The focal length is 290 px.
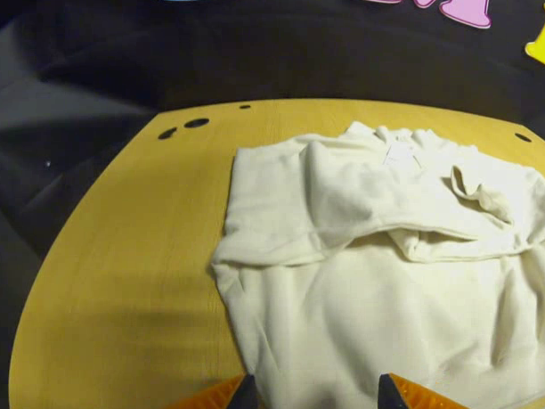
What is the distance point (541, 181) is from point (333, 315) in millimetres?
445

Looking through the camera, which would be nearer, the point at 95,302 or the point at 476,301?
the point at 476,301

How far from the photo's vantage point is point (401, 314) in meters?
0.198

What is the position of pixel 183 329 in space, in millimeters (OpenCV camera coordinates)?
(-79, 113, 210)

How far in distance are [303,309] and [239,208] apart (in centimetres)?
15.6

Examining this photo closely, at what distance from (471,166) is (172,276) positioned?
478 mm

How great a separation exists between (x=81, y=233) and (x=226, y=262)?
24.2 cm

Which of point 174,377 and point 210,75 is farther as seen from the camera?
point 210,75

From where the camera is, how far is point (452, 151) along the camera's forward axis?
1.411 ft

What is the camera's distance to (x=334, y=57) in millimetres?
560

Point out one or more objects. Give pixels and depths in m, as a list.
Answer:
- cream long-sleeved fleece garment [410, 284]: 0.221 m
- round yellow wooden table [126, 284]: 0.256 m

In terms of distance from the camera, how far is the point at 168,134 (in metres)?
0.559

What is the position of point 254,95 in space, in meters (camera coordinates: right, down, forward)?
(-0.053, -0.303, 0.655)

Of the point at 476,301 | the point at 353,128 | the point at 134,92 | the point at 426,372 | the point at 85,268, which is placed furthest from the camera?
the point at 134,92

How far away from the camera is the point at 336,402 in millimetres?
140

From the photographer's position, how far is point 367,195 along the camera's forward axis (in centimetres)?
28.8

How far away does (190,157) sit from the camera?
1.527 feet

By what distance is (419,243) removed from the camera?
24.6cm
